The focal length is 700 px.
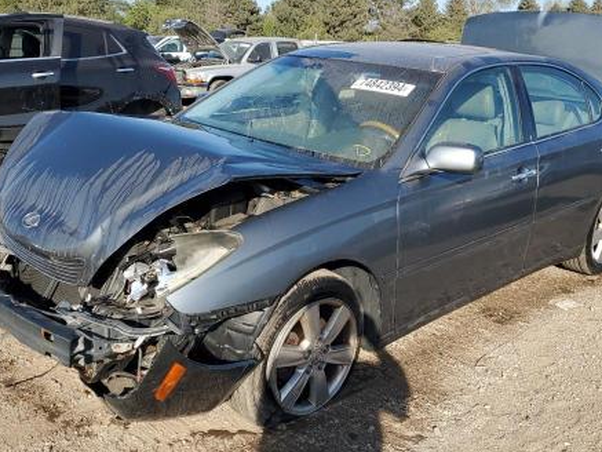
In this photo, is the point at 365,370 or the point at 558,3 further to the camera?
the point at 558,3

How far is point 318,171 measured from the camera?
319 cm

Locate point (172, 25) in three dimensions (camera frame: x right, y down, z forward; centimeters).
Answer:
(-260, -406, 1406)

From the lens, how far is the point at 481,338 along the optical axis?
4352mm

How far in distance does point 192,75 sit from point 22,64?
589 centimetres

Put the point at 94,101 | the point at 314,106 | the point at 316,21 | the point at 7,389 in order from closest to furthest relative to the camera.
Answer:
the point at 7,389, the point at 314,106, the point at 94,101, the point at 316,21

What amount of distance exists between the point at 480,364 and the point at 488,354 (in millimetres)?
149

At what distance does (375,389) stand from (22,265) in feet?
6.07

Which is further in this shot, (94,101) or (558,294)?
(94,101)

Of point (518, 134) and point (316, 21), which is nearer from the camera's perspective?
point (518, 134)

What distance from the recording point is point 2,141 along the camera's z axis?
7616mm

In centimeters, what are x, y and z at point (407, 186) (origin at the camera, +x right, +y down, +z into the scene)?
(53, -19, 345)

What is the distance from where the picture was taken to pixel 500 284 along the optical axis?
14.4 ft

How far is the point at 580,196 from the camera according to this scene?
482cm

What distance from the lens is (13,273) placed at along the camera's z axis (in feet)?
10.7

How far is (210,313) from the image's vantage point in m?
2.73

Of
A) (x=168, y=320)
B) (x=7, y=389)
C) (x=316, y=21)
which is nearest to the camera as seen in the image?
(x=168, y=320)

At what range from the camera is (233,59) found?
15.2 metres

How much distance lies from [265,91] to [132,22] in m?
42.4

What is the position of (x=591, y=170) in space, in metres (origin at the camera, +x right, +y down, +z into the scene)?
(2.02, -0.39, 4.84)

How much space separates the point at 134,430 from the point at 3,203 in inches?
48.8

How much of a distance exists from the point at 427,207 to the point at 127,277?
154 cm

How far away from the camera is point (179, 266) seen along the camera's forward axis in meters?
2.85
